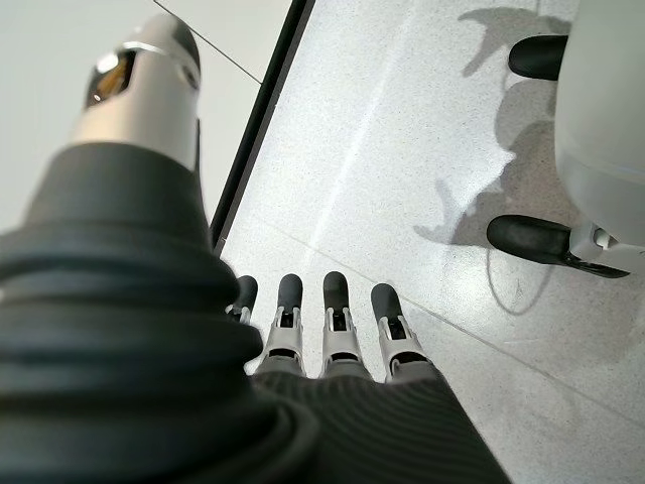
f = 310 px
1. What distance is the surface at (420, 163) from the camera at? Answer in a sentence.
It's about 65.3 cm away.
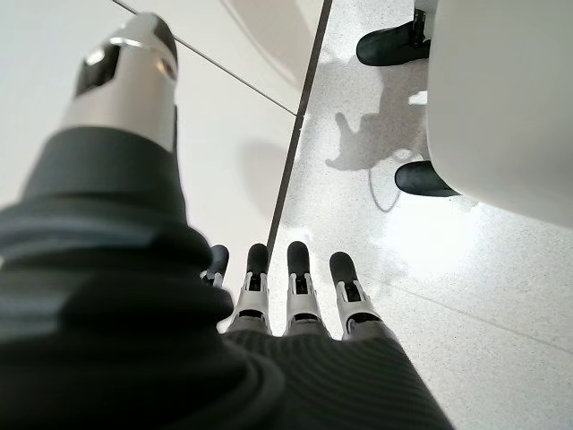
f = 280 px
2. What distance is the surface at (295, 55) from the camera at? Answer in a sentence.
It's about 53.1 cm away.
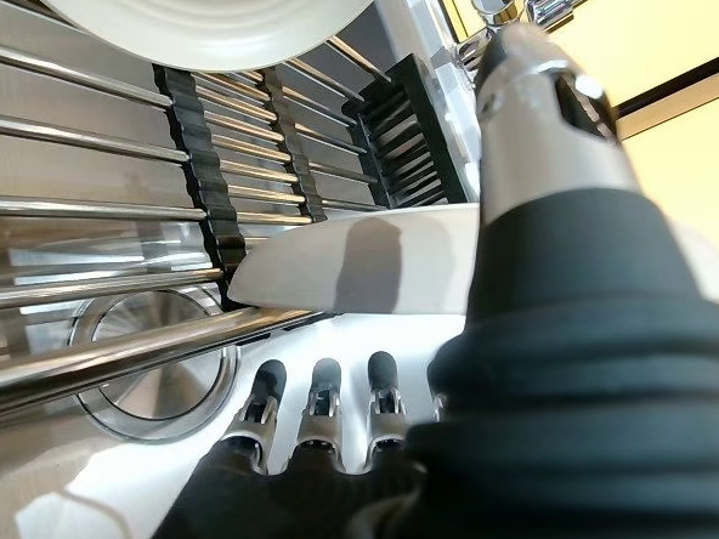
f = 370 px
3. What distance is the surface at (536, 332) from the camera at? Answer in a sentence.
It's about 4.9 cm away.
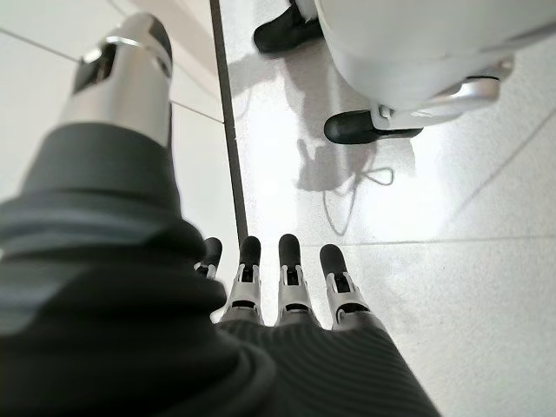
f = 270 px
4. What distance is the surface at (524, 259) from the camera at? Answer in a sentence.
It's about 51.5 cm away.
